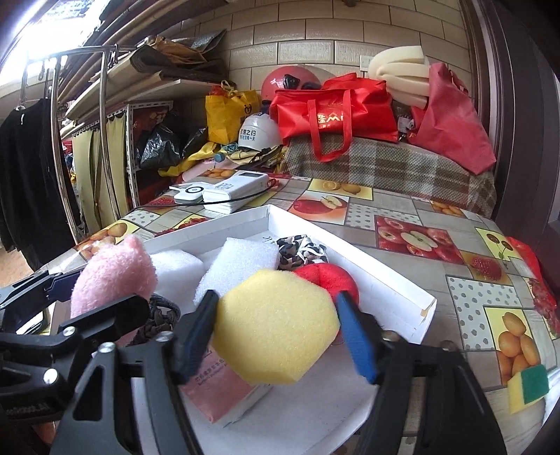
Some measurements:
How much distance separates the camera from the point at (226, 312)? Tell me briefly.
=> The camera is 106 mm from the point at (226, 312).
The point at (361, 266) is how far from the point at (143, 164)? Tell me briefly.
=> Close to 1025 mm.
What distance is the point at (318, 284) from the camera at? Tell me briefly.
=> Somewhere near 163 mm.
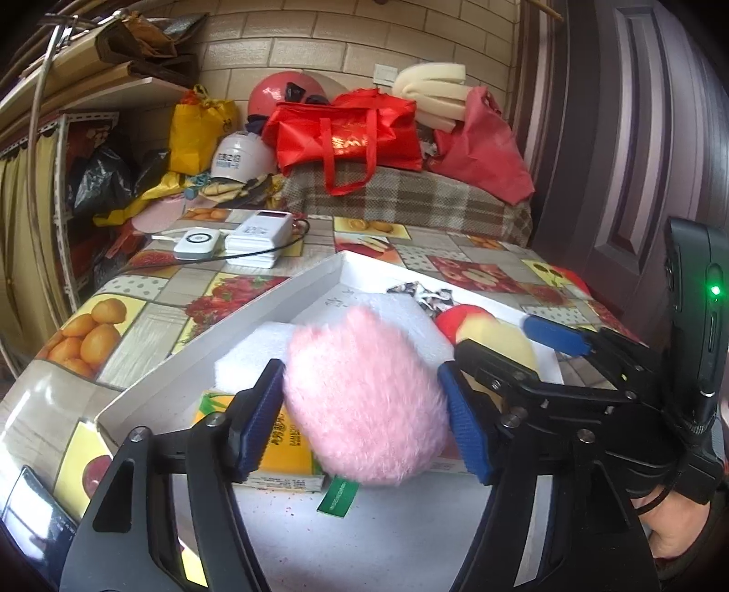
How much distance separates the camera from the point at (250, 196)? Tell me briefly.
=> The camera is 685 mm from the point at (250, 196).
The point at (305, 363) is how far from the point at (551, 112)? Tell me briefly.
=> Close to 1040 mm.
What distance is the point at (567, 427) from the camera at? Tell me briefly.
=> Somewhere near 73 mm.
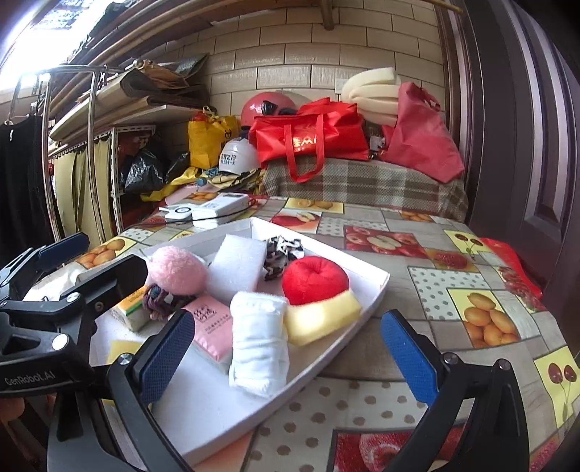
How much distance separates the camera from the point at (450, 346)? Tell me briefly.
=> The camera is 175 mm from the point at (450, 346).
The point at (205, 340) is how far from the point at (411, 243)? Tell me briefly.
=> Close to 403 mm.
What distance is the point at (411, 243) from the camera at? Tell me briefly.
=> Somewhere near 399 mm.
